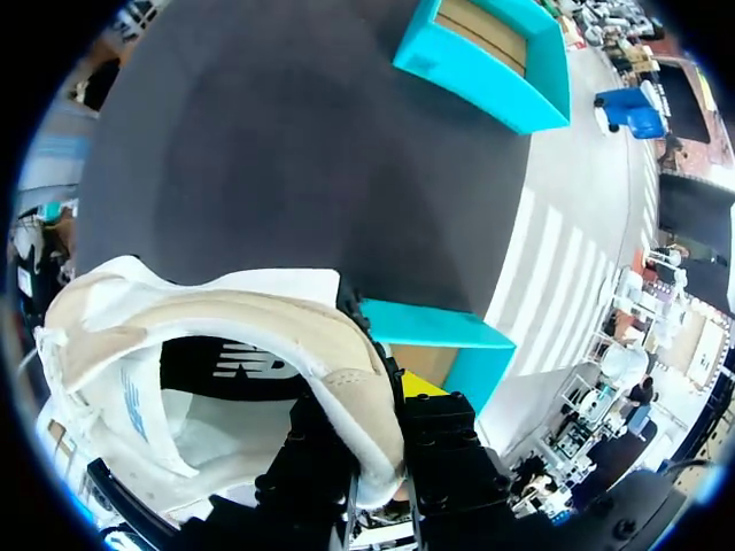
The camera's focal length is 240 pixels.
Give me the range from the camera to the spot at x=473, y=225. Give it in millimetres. Somewhere near 421 millimetres.
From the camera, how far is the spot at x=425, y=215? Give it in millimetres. That's 390 millimetres.
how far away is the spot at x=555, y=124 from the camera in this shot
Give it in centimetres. Its depth is about 28.1 centimetres.
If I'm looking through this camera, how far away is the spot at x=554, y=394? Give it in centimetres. 247.3 centimetres, roughly.
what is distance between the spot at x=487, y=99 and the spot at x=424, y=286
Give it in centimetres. It's about 37.0 centimetres.
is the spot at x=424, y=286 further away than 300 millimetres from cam Yep
